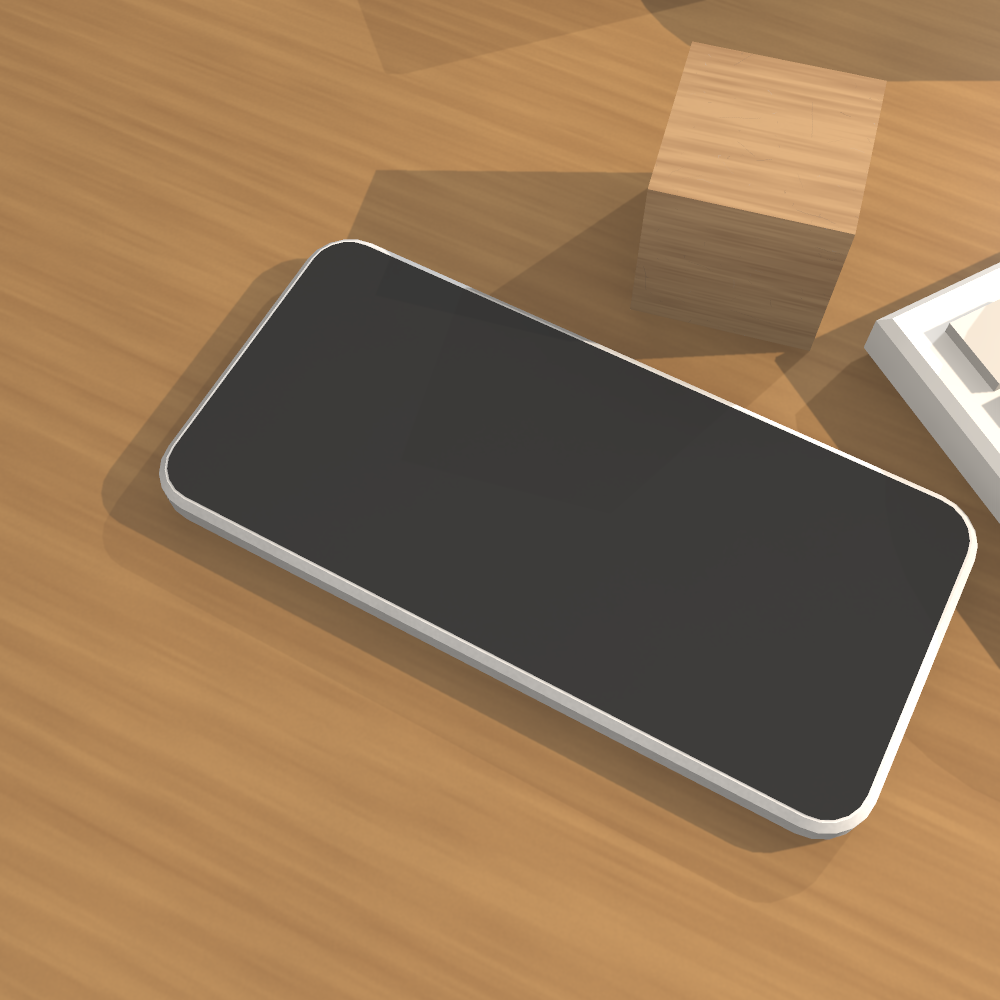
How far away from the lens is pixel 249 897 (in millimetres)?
218

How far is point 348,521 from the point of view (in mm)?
241

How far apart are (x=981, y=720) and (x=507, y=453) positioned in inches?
4.02

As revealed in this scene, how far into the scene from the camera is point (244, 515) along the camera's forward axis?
24.2 cm

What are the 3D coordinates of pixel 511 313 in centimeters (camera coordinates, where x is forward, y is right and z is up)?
(26.2, 0.2, 3.9)

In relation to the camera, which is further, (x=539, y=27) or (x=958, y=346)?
(x=539, y=27)

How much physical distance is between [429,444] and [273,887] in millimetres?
88

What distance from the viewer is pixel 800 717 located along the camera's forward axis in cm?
22.3

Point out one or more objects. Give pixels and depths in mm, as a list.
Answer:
- block (755,194): 236 mm

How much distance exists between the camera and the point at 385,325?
0.26 meters

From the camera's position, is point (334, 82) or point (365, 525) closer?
point (365, 525)

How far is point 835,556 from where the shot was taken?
0.24 meters

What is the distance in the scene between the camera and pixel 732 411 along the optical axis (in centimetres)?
25.1

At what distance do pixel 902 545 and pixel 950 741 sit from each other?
0.04 meters

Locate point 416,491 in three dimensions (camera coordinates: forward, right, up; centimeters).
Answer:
(24.4, -1.6, 0.2)

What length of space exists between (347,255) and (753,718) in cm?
12.9

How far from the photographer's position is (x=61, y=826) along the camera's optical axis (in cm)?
22.4

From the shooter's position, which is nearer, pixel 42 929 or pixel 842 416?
pixel 42 929
